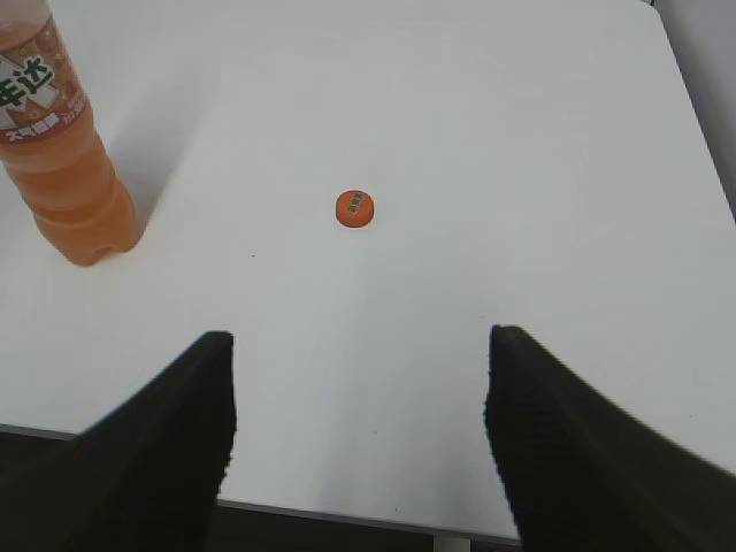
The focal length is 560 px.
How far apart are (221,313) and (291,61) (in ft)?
0.92

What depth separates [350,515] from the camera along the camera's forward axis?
0.31 metres

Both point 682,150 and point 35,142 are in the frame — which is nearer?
point 35,142

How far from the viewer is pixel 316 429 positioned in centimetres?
33.6

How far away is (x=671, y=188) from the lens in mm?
471

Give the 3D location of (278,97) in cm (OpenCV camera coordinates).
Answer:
(-8.3, -14.3, 51.4)

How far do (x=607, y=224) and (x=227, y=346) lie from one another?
39.7cm

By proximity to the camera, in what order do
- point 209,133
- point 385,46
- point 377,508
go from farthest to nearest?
point 385,46 > point 209,133 > point 377,508

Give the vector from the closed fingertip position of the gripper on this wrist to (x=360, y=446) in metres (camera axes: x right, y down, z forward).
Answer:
(-0.005, 0.087, 0.211)

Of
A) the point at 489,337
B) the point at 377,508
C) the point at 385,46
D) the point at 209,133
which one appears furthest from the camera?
the point at 385,46

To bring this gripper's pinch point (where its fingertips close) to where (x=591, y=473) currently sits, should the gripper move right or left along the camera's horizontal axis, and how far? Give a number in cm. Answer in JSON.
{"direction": "right", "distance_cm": 3.0}

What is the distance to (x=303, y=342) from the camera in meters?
0.37

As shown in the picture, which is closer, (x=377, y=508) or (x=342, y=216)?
(x=377, y=508)

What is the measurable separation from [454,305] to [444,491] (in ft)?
0.41

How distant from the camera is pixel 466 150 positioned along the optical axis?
486mm

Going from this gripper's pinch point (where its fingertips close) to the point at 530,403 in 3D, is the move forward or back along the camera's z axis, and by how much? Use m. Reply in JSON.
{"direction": "back", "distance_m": 0.025}

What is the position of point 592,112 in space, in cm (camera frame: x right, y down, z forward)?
(20.5, -13.2, 52.5)

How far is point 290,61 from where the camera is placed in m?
0.55

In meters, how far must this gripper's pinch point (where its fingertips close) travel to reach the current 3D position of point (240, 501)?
0.23

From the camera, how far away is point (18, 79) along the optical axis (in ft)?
0.94

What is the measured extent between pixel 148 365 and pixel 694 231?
411mm

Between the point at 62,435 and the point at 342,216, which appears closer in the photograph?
the point at 62,435

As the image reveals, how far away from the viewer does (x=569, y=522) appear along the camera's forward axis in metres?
0.08

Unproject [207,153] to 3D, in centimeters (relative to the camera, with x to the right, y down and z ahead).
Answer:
(-13.5, -8.4, 46.7)

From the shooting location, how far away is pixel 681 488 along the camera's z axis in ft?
0.22

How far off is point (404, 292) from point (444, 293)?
29 millimetres

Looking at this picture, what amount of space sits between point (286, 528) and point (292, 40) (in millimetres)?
441
